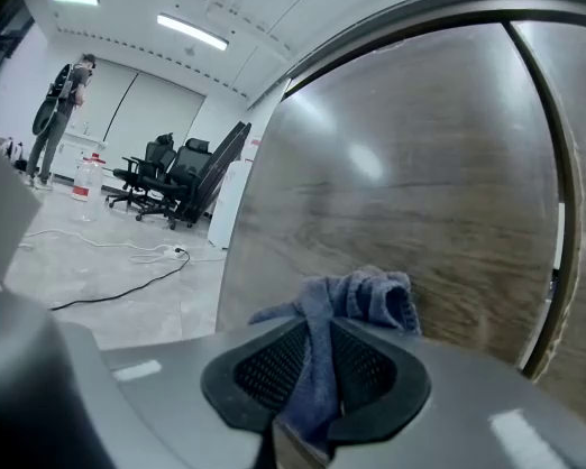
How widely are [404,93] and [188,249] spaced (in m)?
1.45

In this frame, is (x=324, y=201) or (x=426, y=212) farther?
(x=324, y=201)

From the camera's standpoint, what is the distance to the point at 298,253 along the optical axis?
155 mm

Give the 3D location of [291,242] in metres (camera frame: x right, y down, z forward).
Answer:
(-0.002, 0.008, 0.166)

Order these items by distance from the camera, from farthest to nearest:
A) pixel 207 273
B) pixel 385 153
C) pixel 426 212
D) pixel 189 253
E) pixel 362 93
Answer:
1. pixel 189 253
2. pixel 207 273
3. pixel 362 93
4. pixel 385 153
5. pixel 426 212

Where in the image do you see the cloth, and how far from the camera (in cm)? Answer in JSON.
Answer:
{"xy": [350, 302], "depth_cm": 9.5}

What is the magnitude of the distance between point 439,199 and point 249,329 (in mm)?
124

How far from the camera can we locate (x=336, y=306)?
0.10 metres

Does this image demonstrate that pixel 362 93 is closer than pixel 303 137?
Yes

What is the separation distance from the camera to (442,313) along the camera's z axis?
57mm

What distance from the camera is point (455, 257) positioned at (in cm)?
5.8

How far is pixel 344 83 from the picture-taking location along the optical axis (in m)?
0.15

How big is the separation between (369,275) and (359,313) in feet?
0.08

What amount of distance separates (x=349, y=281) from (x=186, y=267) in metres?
1.07

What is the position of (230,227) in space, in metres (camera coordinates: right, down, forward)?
(-0.572, -0.066, 1.537)

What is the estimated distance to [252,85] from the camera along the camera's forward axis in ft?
8.88

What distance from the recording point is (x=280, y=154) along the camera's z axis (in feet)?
0.75

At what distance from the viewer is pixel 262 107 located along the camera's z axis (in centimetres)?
268.5
